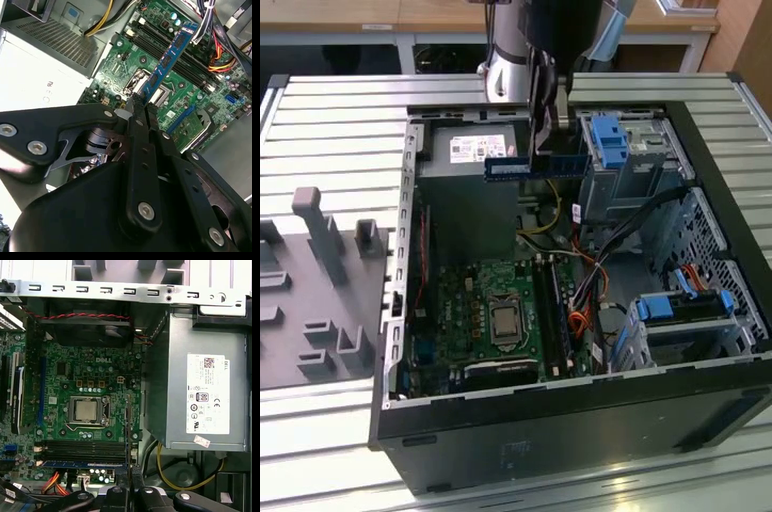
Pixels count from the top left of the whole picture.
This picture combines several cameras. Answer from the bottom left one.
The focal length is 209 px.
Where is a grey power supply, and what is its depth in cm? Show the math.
Location: (205, 391)
Endpoints: (196, 449), (199, 328)
Apparent span = √((199 − 196)² + (449 − 328)²) = 121 px
True span ≈ 11.9 cm
Distance = focal length × true span / apparent span = 209 × 11.9 / 121 = 20.6 cm
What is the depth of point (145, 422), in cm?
33.6
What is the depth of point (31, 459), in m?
0.336
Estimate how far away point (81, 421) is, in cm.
33.6
